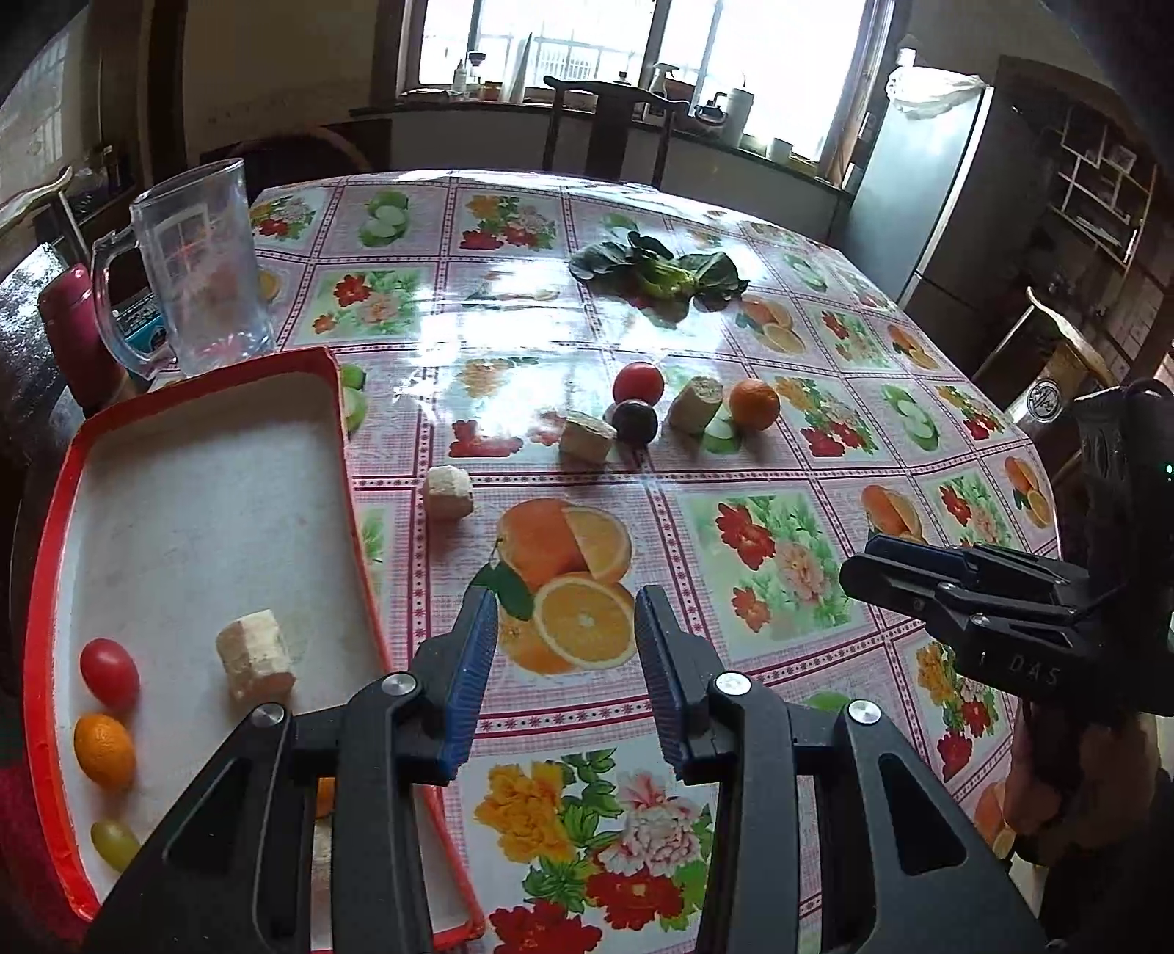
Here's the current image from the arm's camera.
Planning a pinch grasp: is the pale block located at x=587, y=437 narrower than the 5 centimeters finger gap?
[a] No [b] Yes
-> b
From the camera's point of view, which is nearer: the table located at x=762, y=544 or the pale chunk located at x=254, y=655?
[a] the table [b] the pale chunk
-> b
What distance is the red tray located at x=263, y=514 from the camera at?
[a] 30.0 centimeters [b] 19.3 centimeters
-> b
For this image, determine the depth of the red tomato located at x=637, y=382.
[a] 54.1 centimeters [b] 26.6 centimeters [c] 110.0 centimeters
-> b
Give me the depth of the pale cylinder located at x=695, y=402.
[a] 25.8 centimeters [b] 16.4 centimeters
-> a
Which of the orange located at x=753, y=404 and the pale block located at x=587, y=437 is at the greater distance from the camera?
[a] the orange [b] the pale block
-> a
